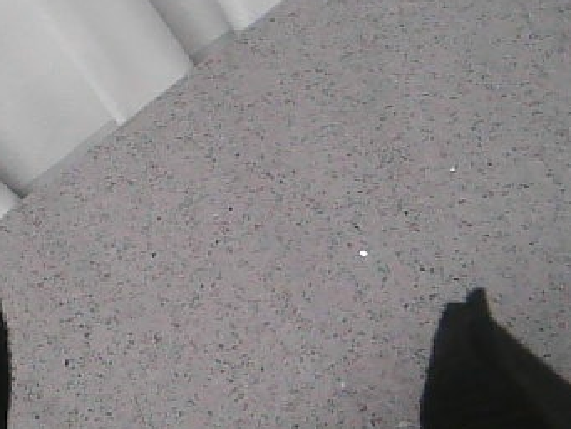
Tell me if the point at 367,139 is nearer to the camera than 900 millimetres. yes
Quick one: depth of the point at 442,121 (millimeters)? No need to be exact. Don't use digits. five hundred six millimetres
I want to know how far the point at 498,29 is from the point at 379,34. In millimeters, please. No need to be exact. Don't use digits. seventy-six millimetres
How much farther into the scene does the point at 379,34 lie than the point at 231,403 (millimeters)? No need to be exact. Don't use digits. ninety-nine millimetres
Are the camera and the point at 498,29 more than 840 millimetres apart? no
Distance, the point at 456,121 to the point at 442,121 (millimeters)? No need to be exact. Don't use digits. eight millimetres
